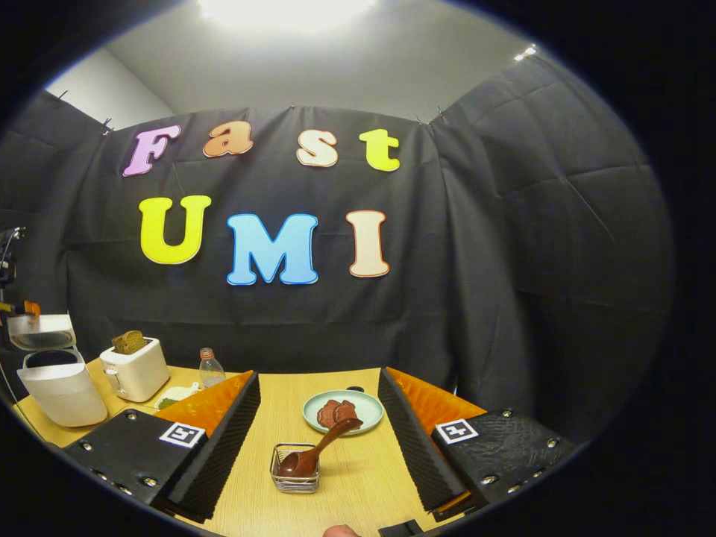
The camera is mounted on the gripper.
Question: Quick one: depth of pixel (146,351), in cm?
Answer: 42.5

Question: What's the distance from my viewpoint to pixel (508,302), in cm?
Answer: 70.2

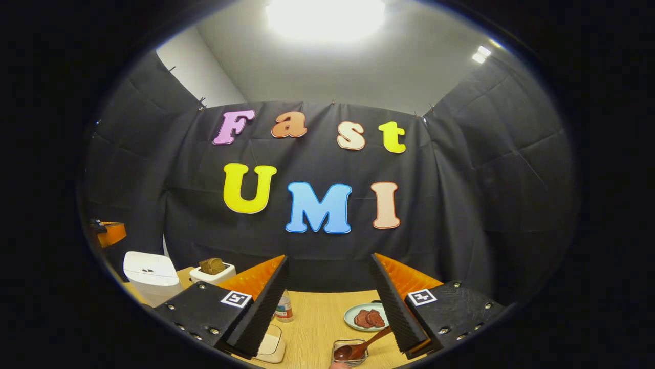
Question: Quick one: depth of pixel (419,82), in cm?
Answer: 151.3

Question: What's the distance from my viewpoint to pixel (382,230), in cm?
Answer: 83.9

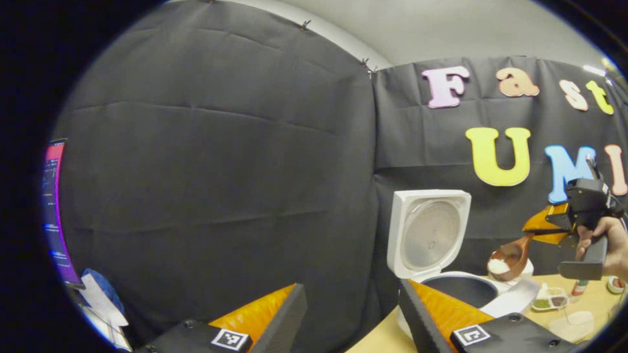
Question: Quick one: depth of pixel (356,246), in cm?
Answer: 103.0

Question: What's the distance from my viewpoint to pixel (356,142), in cm?
Answer: 111.2

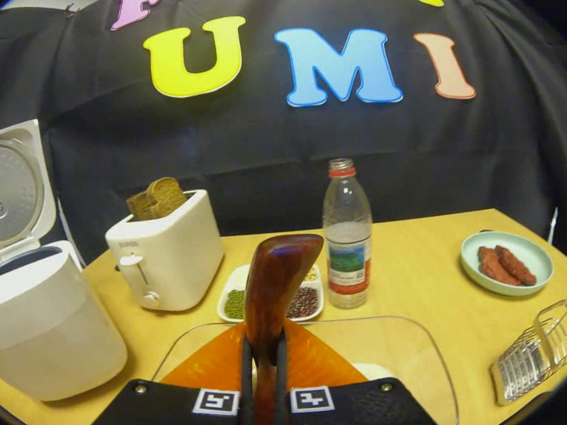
Question: Quick one: depth of pixel (406,215), in cm?
Answer: 68.9

Question: What's the distance from my viewpoint to pixel (470,165), in cm?
Answer: 61.8

